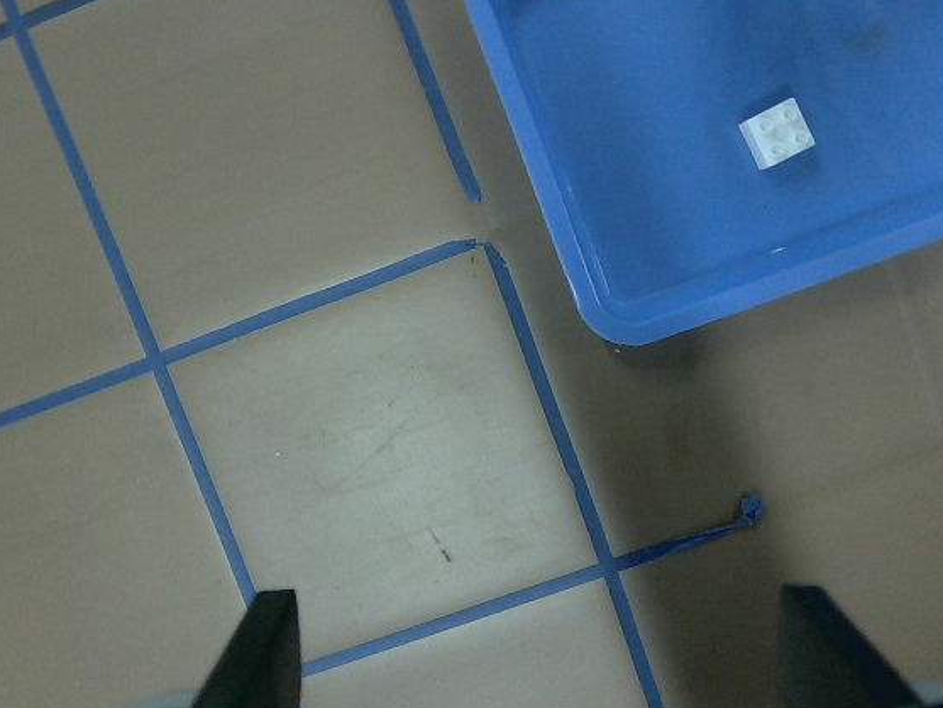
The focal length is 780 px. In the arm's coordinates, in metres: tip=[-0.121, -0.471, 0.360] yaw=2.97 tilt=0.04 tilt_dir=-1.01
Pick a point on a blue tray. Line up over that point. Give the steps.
Blue tray: pixel (640, 27)
Where the gripper would land: (517, 360)
Offset right in the image ≈ 0.081 m
Offset up in the image ≈ 0.215 m
Image right, in the arm's axes = (cos(yaw), sin(yaw)) = (cos(2.97), sin(2.97)) = (-0.985, 0.171)
Image up, in the arm's axes = (-sin(yaw), cos(yaw)) = (-0.171, -0.985)
Move = offset right × image right + offset up × image up = 0.081 × (-0.985, 0.171) + 0.215 × (-0.171, -0.985) = (-0.117, -0.198) m
New position = tip + move = (-0.121, -0.471) + (-0.117, -0.198) = (-0.238, -0.669) m
Distance to move = √((-0.117)² + (-0.198)²) = 0.230 m
Lined up already (within 0.02 m)? 0.230 ≥ 0.02, so no
